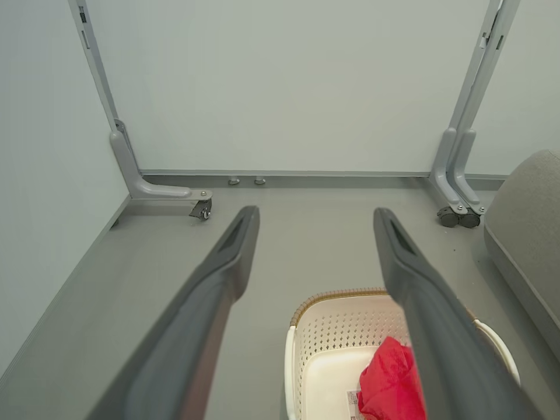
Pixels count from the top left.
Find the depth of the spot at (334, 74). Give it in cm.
72.7
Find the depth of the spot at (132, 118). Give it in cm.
79.6
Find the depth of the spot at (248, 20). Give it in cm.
65.3
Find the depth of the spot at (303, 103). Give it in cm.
77.4
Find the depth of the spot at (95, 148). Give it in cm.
64.2
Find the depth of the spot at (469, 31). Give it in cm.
65.5
